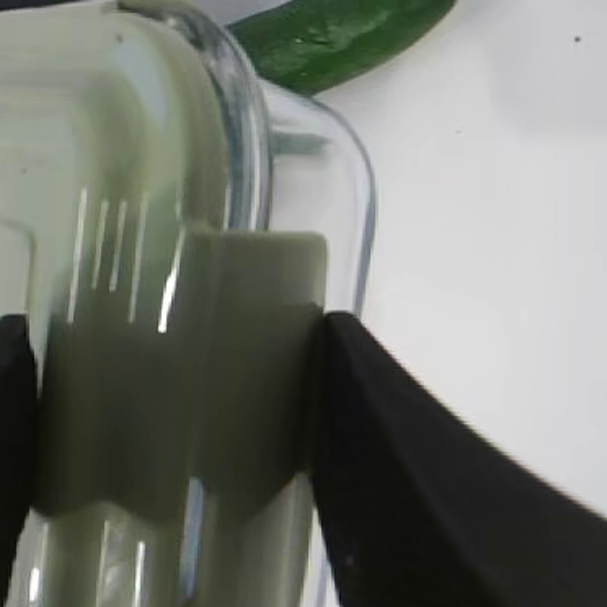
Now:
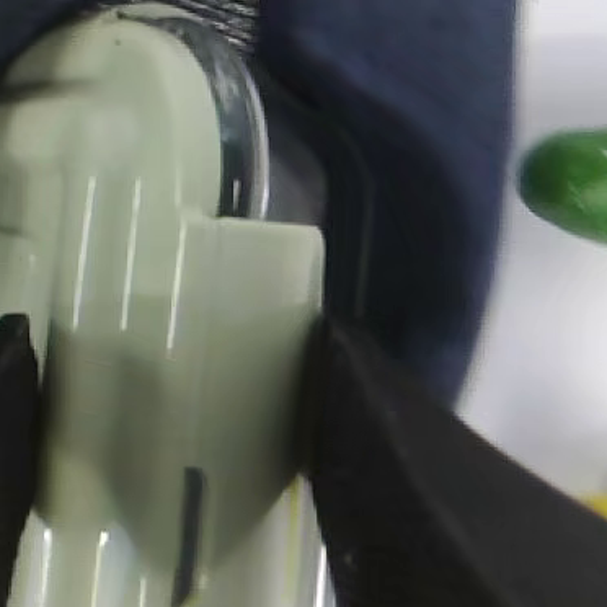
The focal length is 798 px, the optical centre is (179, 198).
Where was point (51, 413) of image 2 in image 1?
moved
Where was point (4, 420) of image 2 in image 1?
on the gripper
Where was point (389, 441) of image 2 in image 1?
on the gripper
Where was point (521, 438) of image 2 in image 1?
hidden
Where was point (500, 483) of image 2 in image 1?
on the gripper
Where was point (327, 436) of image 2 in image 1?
on the gripper
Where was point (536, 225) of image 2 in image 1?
hidden
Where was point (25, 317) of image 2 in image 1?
on the gripper
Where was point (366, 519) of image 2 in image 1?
on the gripper
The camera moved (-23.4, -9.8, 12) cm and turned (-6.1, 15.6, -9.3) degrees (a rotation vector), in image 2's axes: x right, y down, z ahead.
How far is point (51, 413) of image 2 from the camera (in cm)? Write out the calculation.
In image 1: it moved, so can't triangulate
Estimated depth ≈ 11.1 cm
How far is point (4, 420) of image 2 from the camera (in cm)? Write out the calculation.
In image 1: it moves with the camera, so can't triangulate
Estimated depth ≈ 9.3 cm
